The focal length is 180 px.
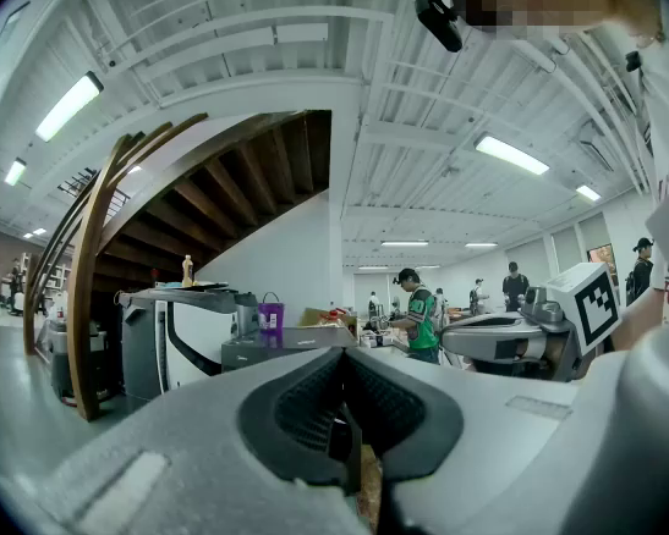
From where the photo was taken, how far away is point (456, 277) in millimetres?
4487

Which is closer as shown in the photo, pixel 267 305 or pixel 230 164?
pixel 267 305

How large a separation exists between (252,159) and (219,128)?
1.179 feet

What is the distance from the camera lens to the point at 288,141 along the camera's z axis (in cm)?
141.4

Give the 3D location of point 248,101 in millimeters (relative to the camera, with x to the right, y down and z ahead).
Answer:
(-615, -1160, 952)

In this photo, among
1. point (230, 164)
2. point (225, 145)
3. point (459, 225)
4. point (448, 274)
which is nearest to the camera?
point (225, 145)

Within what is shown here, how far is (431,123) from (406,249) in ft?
10.486

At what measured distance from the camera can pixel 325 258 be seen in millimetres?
2288

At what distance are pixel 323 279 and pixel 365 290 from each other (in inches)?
106.89

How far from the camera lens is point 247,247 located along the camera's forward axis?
2.166 metres

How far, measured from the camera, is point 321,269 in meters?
2.259

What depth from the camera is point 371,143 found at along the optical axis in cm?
169.8

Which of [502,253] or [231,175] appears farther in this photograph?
[502,253]

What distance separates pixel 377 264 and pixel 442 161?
286.9cm

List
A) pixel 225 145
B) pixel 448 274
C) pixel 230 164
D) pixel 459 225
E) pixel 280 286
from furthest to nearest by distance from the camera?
pixel 448 274 → pixel 459 225 → pixel 280 286 → pixel 230 164 → pixel 225 145

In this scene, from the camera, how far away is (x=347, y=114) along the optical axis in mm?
1133

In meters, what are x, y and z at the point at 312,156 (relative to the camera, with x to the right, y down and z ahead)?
(-0.245, -1.206, 1.811)

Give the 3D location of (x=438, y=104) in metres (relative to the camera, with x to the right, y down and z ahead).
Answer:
(0.910, -1.423, 1.137)

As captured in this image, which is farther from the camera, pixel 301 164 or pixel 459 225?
pixel 459 225

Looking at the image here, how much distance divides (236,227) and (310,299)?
1242 millimetres

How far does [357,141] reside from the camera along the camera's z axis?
1.384 metres

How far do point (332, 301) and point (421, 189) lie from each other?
6.836 ft

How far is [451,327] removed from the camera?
0.181m
